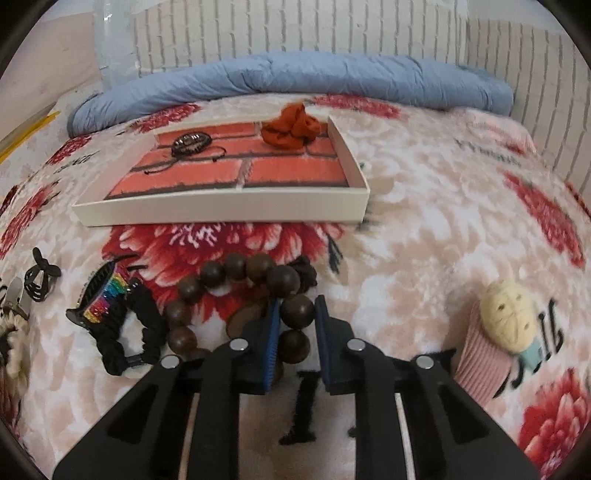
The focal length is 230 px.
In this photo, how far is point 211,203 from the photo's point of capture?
18.0cm

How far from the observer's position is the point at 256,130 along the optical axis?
35.4 centimetres

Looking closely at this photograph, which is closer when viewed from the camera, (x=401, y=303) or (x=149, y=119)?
(x=401, y=303)

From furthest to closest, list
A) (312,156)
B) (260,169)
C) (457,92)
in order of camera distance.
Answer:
(457,92) → (312,156) → (260,169)

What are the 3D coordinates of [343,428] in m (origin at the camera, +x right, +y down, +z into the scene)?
(0.025, 0.099, 0.089)

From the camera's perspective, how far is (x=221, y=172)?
0.259 metres

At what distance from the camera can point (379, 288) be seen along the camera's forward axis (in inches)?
6.16

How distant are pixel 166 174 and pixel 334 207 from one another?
23.0cm

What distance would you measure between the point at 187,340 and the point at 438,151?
443mm

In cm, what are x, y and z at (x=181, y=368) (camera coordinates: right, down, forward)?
(-4.0, 4.4, 6.3)

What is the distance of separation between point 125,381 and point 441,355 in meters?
0.208

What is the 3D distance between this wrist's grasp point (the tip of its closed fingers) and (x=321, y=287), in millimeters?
35

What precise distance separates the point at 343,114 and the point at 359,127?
7.8 centimetres

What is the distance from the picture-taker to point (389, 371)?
61mm

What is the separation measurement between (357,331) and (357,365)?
0.068 meters

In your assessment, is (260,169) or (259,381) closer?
(259,381)

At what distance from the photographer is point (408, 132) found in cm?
37.6

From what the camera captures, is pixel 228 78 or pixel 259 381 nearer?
pixel 259 381

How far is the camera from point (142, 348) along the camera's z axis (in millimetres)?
115

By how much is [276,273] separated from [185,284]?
0.068 m

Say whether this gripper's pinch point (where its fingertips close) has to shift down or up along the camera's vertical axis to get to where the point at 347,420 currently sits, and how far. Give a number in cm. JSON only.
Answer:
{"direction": "down", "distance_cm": 6.0}

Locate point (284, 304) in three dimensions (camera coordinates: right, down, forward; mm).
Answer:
(-6, 31, 111)

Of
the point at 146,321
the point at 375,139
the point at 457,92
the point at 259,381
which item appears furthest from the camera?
the point at 457,92

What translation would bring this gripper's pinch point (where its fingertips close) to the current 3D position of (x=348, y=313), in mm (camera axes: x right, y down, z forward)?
(34, 11, 14)

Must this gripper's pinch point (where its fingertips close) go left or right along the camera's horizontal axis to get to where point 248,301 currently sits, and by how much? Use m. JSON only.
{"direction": "left", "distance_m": 0.033}

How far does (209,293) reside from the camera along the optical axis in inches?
5.99

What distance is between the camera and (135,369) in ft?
0.327
